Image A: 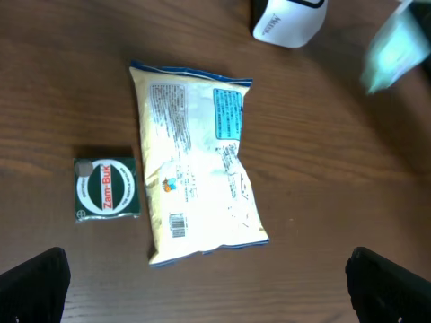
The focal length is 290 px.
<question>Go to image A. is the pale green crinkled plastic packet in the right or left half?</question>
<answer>Right</answer>
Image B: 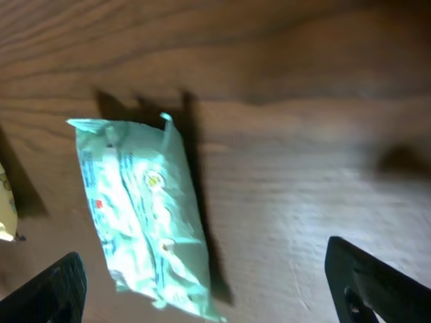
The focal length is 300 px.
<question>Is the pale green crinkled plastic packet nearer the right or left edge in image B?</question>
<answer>Left</answer>
